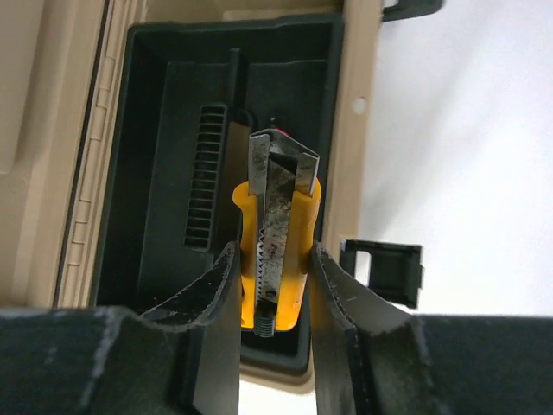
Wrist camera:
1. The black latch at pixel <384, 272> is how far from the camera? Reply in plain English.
About 10.8 inches from the camera.
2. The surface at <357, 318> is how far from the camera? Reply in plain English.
About 2.7 inches from the camera.
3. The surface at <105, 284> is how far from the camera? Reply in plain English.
About 12.3 inches from the camera.
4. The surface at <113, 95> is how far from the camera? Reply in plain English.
About 12.3 inches from the camera.
